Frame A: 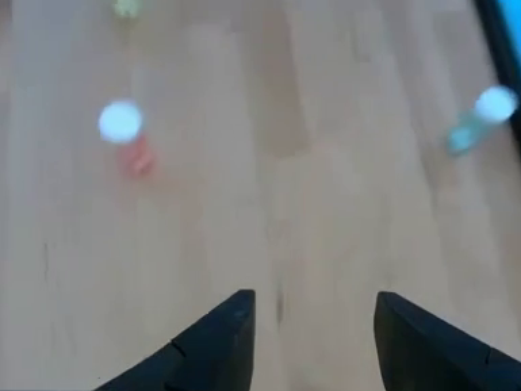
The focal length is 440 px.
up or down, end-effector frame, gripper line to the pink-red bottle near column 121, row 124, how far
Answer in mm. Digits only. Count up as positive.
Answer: 26
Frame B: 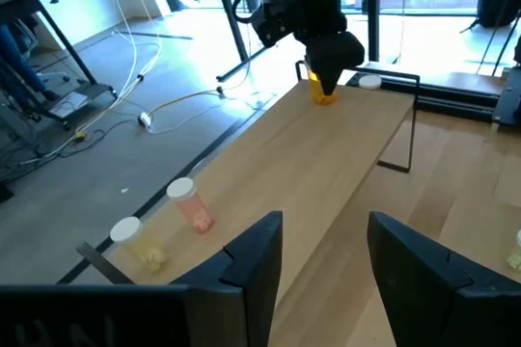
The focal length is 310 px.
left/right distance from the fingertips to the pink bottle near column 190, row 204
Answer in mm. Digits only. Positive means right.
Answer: -116
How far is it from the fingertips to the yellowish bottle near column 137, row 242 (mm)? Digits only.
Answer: 236
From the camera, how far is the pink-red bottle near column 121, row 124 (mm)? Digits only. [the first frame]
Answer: 290
